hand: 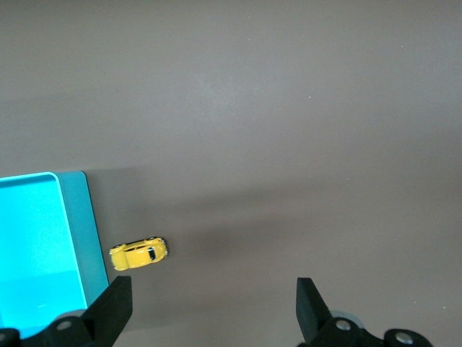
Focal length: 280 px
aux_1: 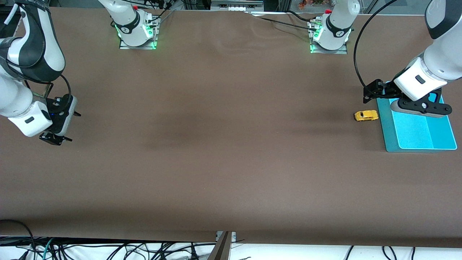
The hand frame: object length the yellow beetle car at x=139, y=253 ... 11 centimeters
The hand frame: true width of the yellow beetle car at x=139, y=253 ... 5 centimeters
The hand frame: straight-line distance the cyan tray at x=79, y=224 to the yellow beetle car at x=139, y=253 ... 12 centimeters
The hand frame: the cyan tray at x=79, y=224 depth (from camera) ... 48 centimeters
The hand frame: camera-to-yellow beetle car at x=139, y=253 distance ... 52 centimeters
